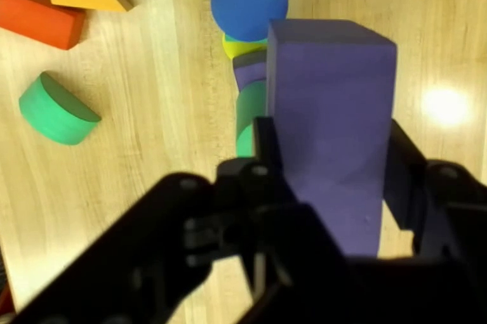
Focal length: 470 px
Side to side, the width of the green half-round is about 0.053 m.
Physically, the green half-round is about 0.077 m in length.
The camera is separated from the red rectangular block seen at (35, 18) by 0.445 m.
